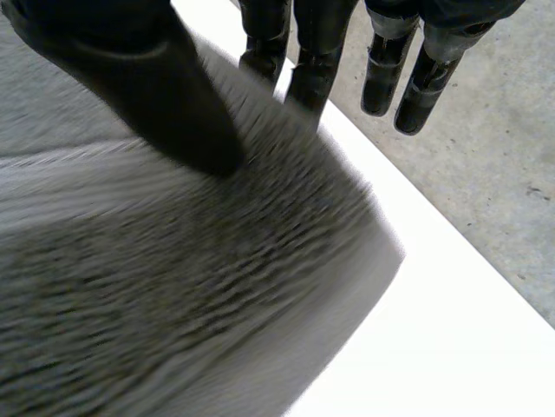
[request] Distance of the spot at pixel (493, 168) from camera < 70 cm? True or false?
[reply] true
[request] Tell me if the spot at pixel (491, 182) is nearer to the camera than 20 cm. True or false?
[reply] false
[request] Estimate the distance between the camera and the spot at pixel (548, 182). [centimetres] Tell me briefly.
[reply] Maybe 43.9 cm.
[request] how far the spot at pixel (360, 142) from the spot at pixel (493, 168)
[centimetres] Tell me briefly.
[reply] Roughly 18.7 cm in a straight line.
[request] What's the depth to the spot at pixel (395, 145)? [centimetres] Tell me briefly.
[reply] That's 54.5 cm.
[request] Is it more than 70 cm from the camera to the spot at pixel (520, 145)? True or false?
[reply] false
